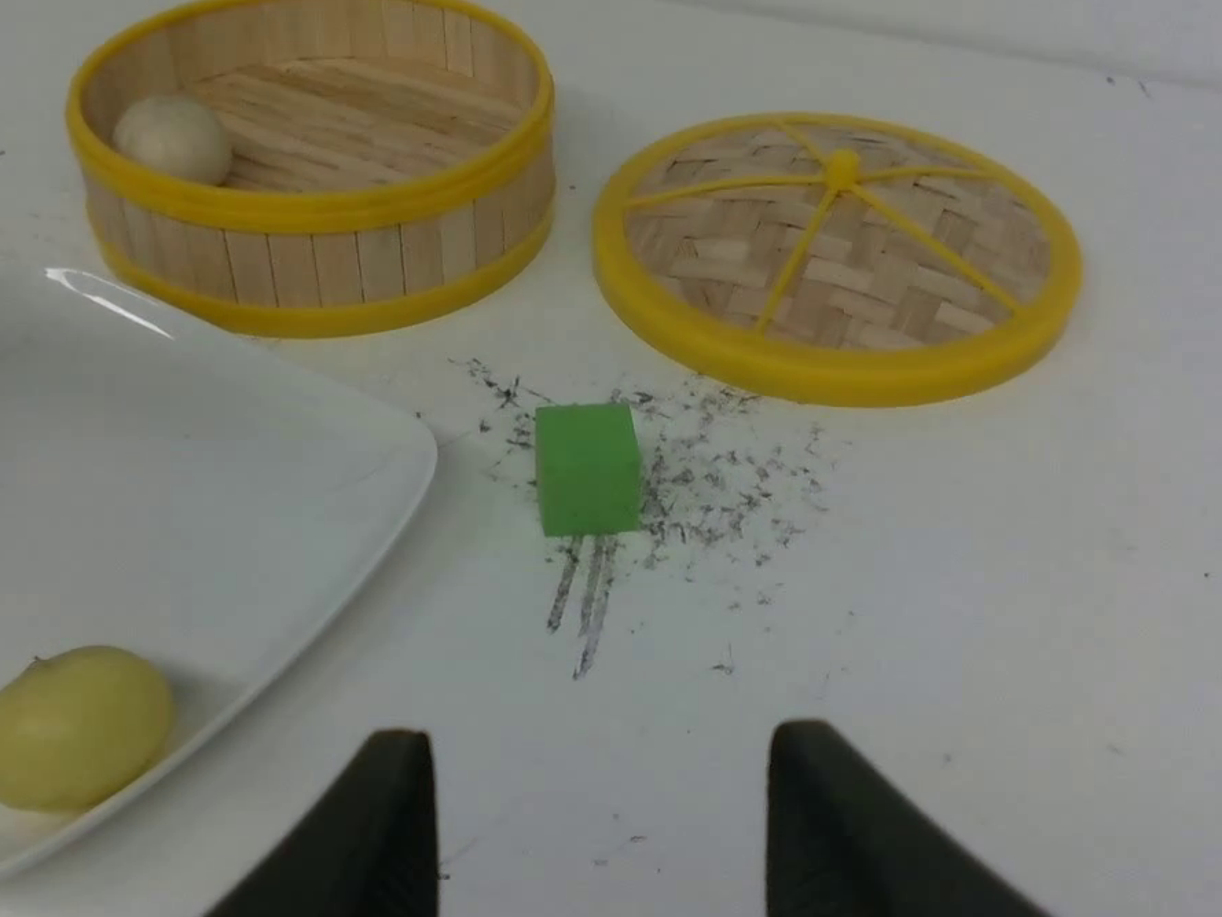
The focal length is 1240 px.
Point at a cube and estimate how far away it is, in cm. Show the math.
Pixel: (586, 440)
Opposite edges: (586, 404), (592, 533)
Span in pixels = √((592 - 586)² + (533 - 404)²) = 129 px
Physical span ≈ 4.7 cm
Distance = focal length · physical span / span in pixels = 1240 · 4.7 / 129 = 45.2 cm
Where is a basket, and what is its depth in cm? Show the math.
Pixel: (373, 220)
Opposite edges: (83, 170), (551, 150)
Span in pixels = √((551 - 83)² + (170 - 150)²) = 468 px
Physical span ≈ 20.2 cm
Distance = focal length · physical span / span in pixels = 1240 · 20.2 / 468 = 53.5 cm
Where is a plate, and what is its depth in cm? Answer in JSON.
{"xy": [73, 477], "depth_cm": 46.6}
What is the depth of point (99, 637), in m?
0.411
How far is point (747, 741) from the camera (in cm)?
39.0
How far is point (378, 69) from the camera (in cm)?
66.0
